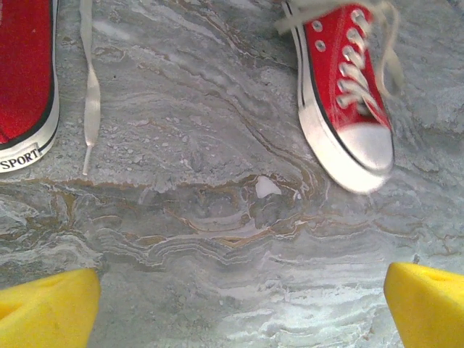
(1) If I tell someone standing where the camera is to look left of the red shoe at (x=30, y=101) to find the marble at (x=221, y=241), is that correct advice?
Solution: no
(2) Pushing a blind up over this picture from the bottom, which disappears first: the marble at (x=221, y=241) or the red shoe at (x=30, y=101)?
Solution: the marble
(3) If pixel rows were numbered from the bottom of the photo upward, which of the red shoe at (x=30, y=101) or the marble at (x=221, y=241) would sit on a lower-numbered row?
Solution: the marble
(4) To measure how far the red shoe at (x=30, y=101) is from the gripper, holding the tape's zero end at the red shoe at (x=30, y=101), which way would the tape run as seen from the camera, right or left?
Solution: right
